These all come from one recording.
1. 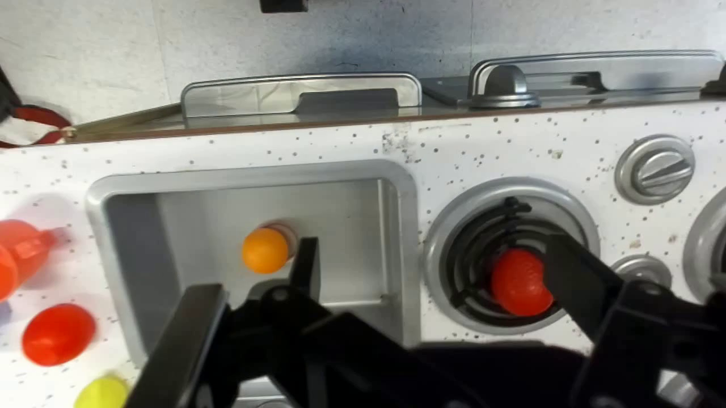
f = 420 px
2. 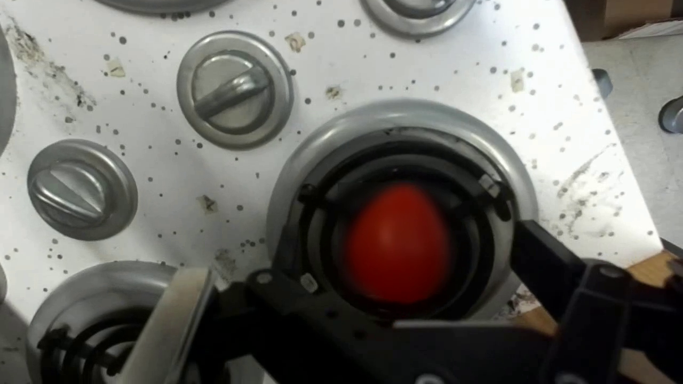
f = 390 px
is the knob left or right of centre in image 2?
left
